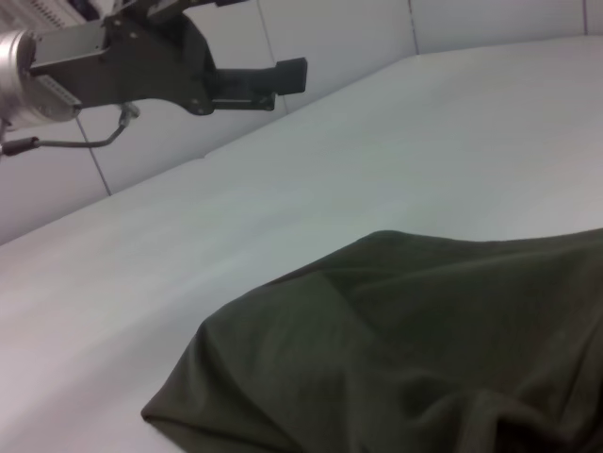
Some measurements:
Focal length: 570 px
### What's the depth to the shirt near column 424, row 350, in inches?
13.7 inches

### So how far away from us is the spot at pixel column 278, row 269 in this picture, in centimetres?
50.6 centimetres

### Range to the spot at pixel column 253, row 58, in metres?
1.051 metres

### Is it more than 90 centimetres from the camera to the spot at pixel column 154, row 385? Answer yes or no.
no

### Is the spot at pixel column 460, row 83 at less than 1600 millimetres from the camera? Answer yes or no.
yes

